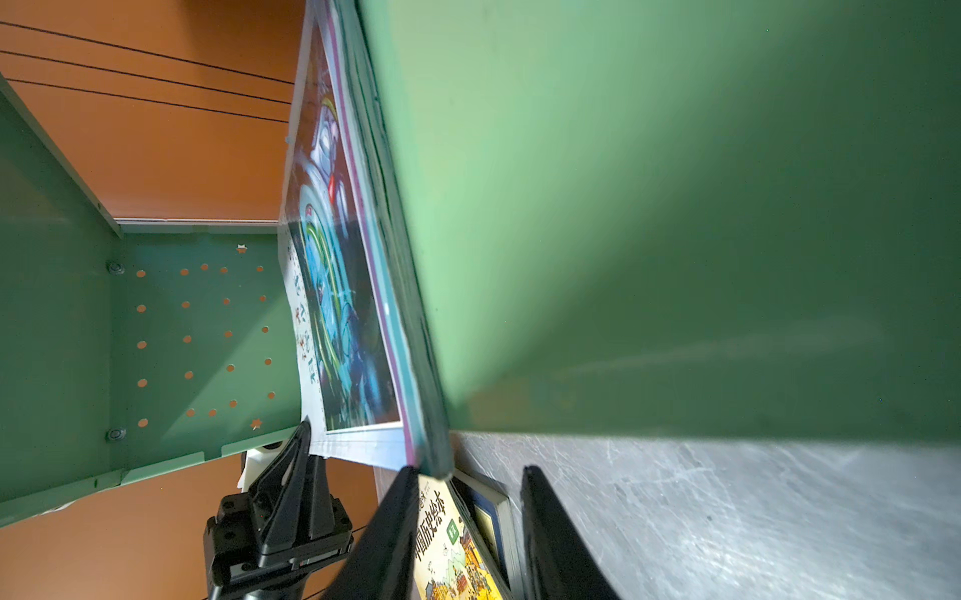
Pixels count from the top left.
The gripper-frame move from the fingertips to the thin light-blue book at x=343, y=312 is 2 inches to the left, 0 inches up and 3 inches forward.
